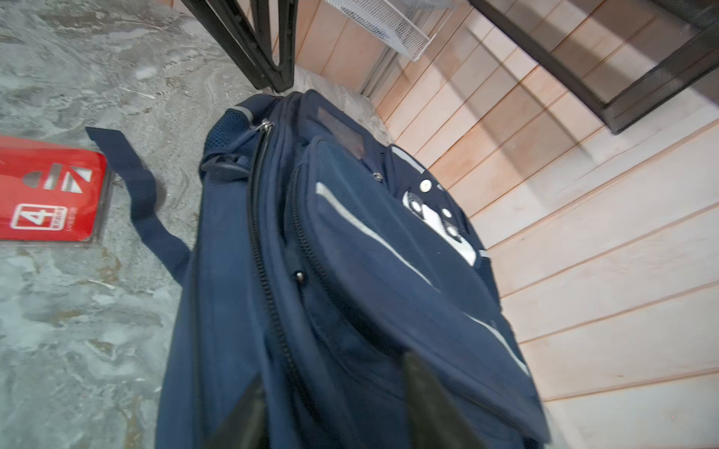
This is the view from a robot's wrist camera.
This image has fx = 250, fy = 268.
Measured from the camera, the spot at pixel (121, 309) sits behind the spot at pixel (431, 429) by 10.3 cm.
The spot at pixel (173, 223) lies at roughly 21.9 cm from the camera.
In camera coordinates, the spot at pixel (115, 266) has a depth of 18.1 cm.
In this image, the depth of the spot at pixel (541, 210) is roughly 40.9 cm.
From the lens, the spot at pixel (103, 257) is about 18.0 cm away.
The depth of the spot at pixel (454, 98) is 52.7 cm.
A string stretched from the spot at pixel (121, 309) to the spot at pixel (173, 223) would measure 7.4 cm.
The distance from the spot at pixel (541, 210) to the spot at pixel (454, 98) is 26.9 cm.
